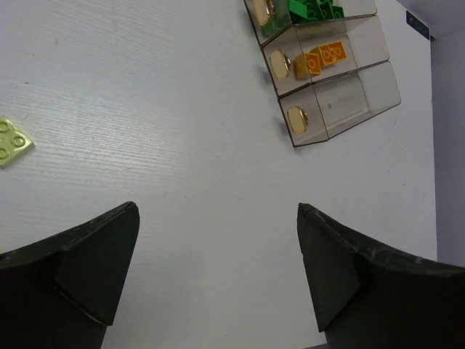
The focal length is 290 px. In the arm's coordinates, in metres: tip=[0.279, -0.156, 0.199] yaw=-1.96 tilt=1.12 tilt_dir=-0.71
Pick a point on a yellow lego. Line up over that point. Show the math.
Yellow lego: pixel (331, 54)
Where the gripper would land: (128, 213)
Error right in the picture ≈ 0.305 m
Error up in the picture ≈ 0.265 m
Picture right, in the arm's axes = (cos(yaw), sin(yaw)) = (cos(-1.96), sin(-1.96)) = (-0.379, -0.925)
Picture up, in the arm's axes = (-sin(yaw), cos(yaw)) = (0.925, -0.379)
Move = error right × picture right + error up × picture up = 0.305 × (-0.379, -0.925) + 0.265 × (0.925, -0.379) = (0.130, -0.383) m
Goal = tip + move = (0.279, -0.156) + (0.130, -0.383) = (0.409, -0.539) m
Length of the move = √(0.130² + (-0.383)²) = 0.404 m
Lined up already (within 0.02 m)? 0.404 ≥ 0.02, so no
